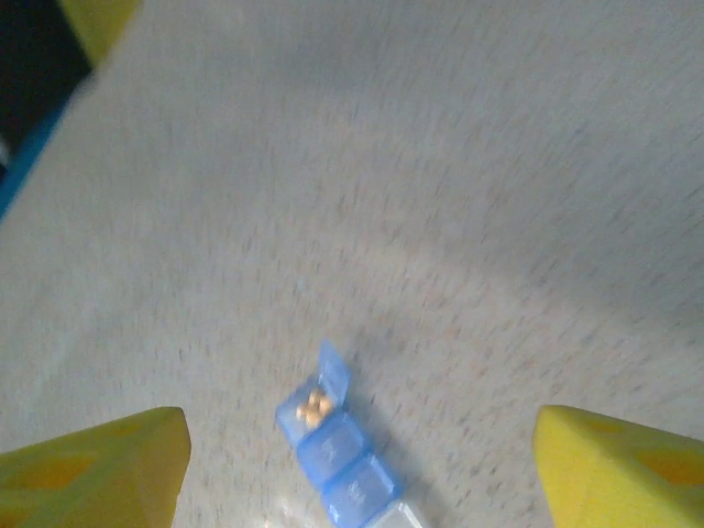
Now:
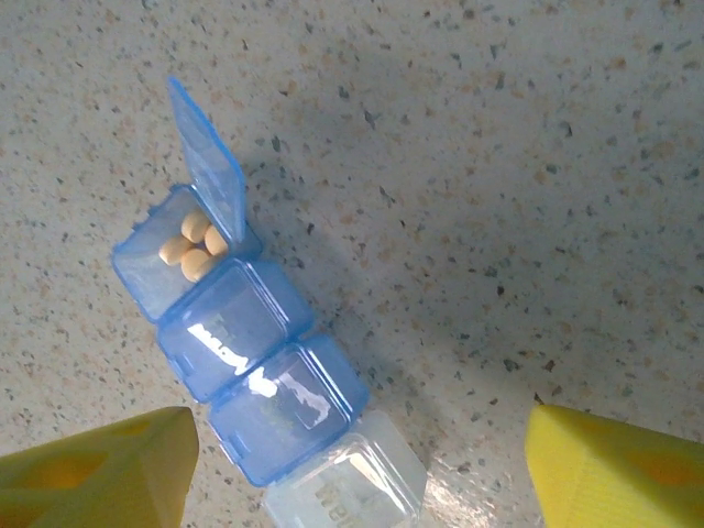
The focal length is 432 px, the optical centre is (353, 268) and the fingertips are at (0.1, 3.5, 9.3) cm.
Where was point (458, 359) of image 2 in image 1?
[448, 468]
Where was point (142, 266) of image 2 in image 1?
[288, 417]
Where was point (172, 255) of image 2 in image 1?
[302, 411]
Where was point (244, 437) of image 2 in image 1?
[339, 508]
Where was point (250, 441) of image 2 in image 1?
[341, 510]
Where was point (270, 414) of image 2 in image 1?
[352, 494]
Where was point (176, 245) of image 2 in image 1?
[304, 406]
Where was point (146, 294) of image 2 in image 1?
[290, 431]
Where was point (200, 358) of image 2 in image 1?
[318, 463]
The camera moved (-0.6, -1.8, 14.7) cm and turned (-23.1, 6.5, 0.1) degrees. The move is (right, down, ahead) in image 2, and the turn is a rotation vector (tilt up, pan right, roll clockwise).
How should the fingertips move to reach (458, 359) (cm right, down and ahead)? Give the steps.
In image 1: (448, 468)
Lens distortion: small
Corrected for the turn = (448, 468) rotated by (23.1, -6.5, -0.1) degrees = (391, 279)
Parallax in y = 279 - 359 = -80 px
Pixels from centre = 279 - 268 = 11 px
Depth = (focal length × move down - pixels from centre × move ahead) / parallax = (432 × (-1.8) - 11 × 14.7) / (-80) = (-777.6 - 161.7) / (-80) = -939.3 / (-80) = 11.7 cm
Right of the camera = (x - centre x) × depth / focal length = (458 - 353) × 11.7 / 432 = 2.8 cm
Down from the camera = (y - centre y) × depth / focal length = (359 - 268) × 11.7 / 432 = 2.5 cm
From the fingertips = (right, down, depth) - fingertips = (2.8, 2.5, 11.7) - (0.1, 3.5, 9.3) = (2.7, -1.0, 2.4) cm
Between the fingers? no
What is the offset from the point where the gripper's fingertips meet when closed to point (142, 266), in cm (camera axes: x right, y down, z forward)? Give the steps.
In image 1: (288, 417)
Lens distortion: small
Corrected for the turn = (288, 417) rotated by (23.1, -6.5, -0.1) degrees = (241, 239)
Parallax in x = 241 - 142 = 99 px
Pixels from centre = 241 - 353 = -112 px
Depth = (focal length × move right - pixels from centre × move ahead) / parallax = (432 × (-0.6) - (-112) × 14.7) / 99 = (-259.2 - (-1646.4)) / 99 = 1387.2 / 99 = 14.0 cm
Right of the camera = (x - centre x) × depth / focal length = (142 - 353) × 14.0 / 432 = -6.8 cm
Down from the camera = (y - centre y) × depth / focal length = (266 - 268) × 14.0 / 432 = -0.1 cm
From the fingertips = (right, down, depth) - fingertips = (-6.8, -0.1, 14.0) - (0.1, 3.5, 9.3) = (-6.9, -3.6, 4.7) cm
Between the fingers? no
